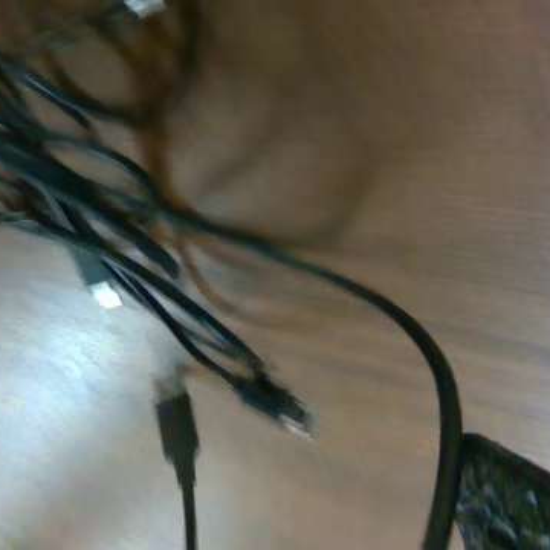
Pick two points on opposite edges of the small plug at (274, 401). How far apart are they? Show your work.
True span: about 3.3 cm
Endpoints: (239, 380), (314, 426)
Span in the image = sqrt((314 - 239)^2 + (426 - 380)^2) = 88 px
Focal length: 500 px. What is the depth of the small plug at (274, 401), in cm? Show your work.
Depth = focal length * true span / span in the image = 500 * 3.3 / 88 = 18.8 cm
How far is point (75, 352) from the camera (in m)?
0.24
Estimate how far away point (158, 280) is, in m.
0.20
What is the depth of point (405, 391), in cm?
16.7
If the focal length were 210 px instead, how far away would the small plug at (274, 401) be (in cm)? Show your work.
Depth = focal length * true span / span in the image = 210 * 3.3 / 88 = 7.9 cm
